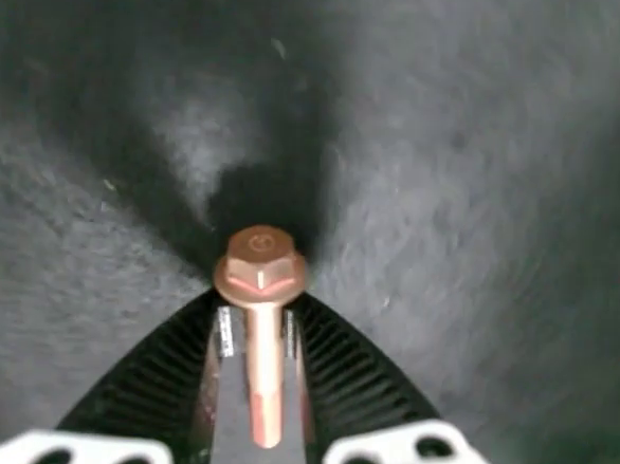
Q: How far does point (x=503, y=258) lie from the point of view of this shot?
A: Somewhere near 11.7 centimetres.
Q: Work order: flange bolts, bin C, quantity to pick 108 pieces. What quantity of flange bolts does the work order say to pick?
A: The work order says to pick 108 pieces.
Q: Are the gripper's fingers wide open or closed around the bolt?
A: Closed around the bolt.
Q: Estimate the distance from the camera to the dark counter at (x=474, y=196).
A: Maybe 10.8 centimetres.
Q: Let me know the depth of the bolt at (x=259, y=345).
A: About 11.9 centimetres from the camera.
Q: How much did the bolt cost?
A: Can't tell from the photo.
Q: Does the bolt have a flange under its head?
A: Yes, it does.
